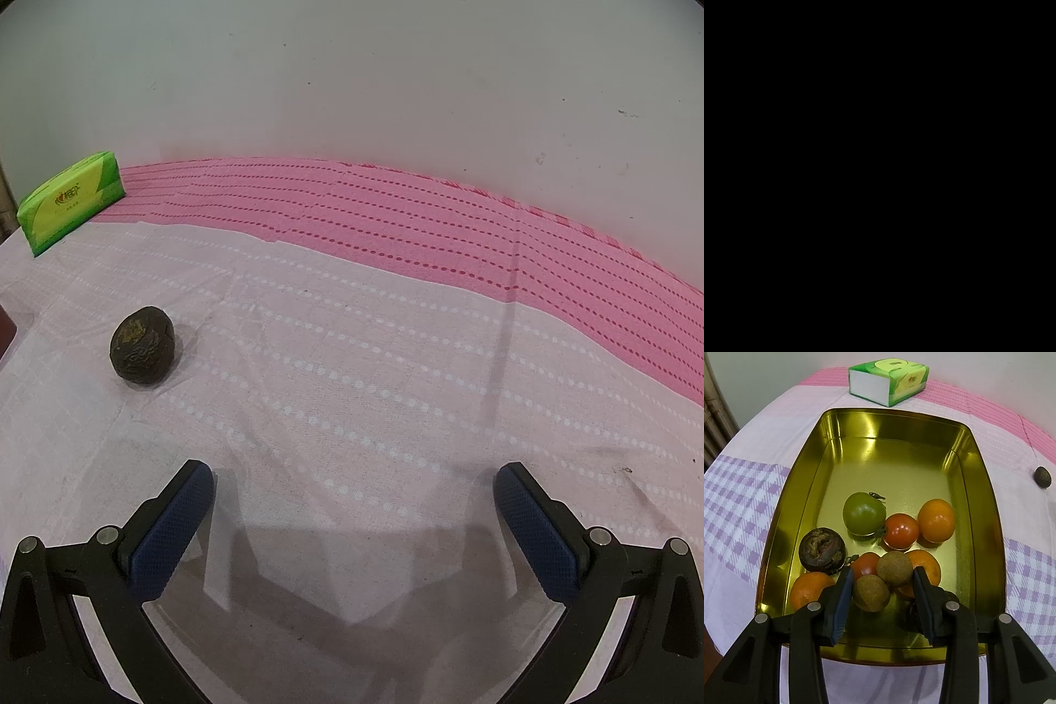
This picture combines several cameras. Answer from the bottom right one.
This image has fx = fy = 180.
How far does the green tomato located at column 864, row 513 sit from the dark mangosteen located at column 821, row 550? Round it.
2 in
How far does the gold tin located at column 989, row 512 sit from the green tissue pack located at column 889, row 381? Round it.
9 in
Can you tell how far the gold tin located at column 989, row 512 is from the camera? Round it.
6 in
